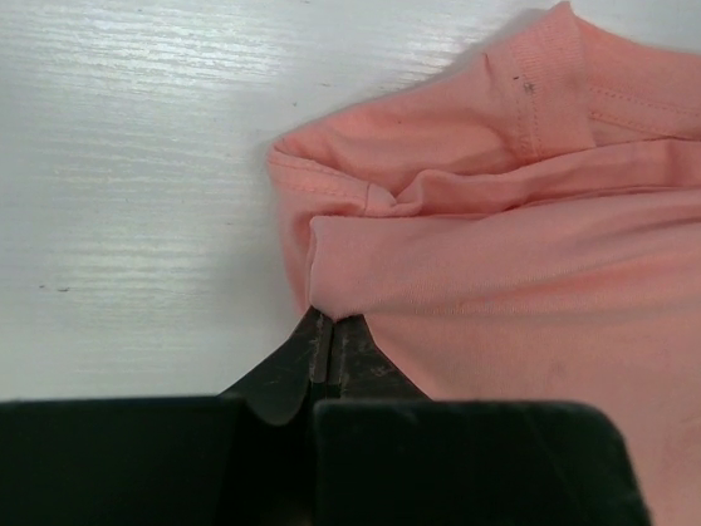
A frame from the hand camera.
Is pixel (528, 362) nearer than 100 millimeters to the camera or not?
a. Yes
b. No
b
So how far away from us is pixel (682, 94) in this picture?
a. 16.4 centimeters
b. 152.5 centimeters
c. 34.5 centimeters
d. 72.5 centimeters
a
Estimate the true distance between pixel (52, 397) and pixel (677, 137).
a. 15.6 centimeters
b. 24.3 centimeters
b
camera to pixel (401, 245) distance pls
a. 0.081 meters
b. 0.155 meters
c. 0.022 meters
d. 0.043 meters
b
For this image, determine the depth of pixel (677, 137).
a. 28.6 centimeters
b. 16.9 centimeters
b
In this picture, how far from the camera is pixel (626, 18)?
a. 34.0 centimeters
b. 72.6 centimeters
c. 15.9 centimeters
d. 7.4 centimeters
c
